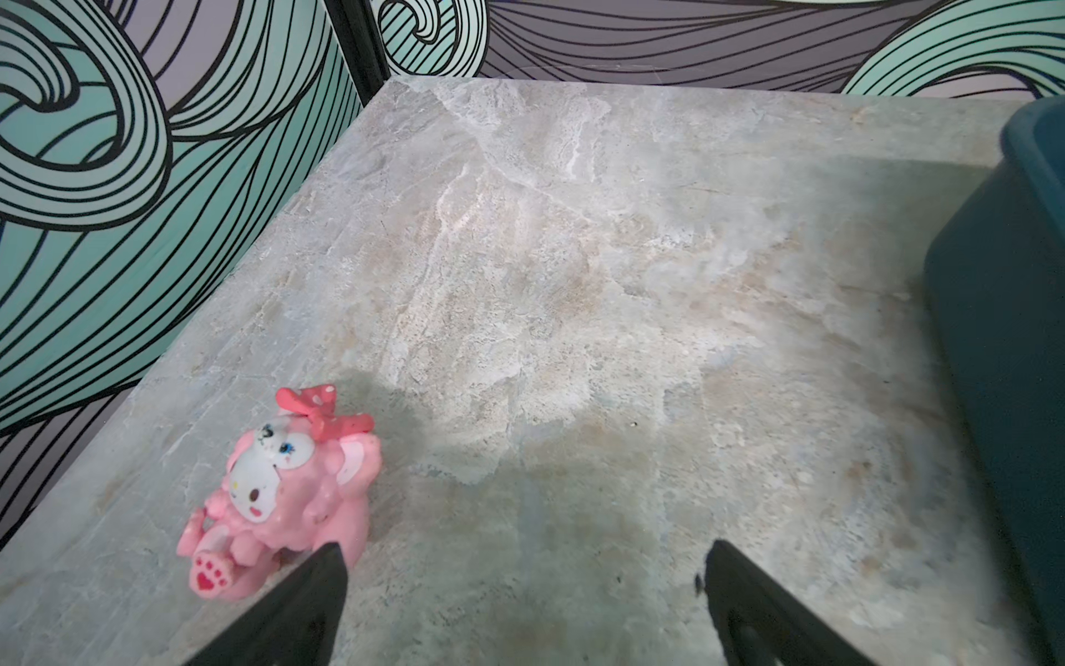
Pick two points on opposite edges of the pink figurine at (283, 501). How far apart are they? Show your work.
Actual span ≈ 5.5 cm
Endpoints: (226, 466), (363, 551)
Span in pixels = √((363 - 226)² + (551 - 466)²) = 161 px
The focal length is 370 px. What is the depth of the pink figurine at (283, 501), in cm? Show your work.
Distance from the camera = focal length × actual span / span in pixels = 370 × 5.5 / 161 = 12.6 cm
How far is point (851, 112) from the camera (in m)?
0.293
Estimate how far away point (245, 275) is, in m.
0.235
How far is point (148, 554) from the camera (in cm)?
15.2
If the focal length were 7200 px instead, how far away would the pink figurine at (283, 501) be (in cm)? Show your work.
Distance from the camera = focal length × actual span / span in pixels = 7200 × 5.5 / 161 = 246.0 cm
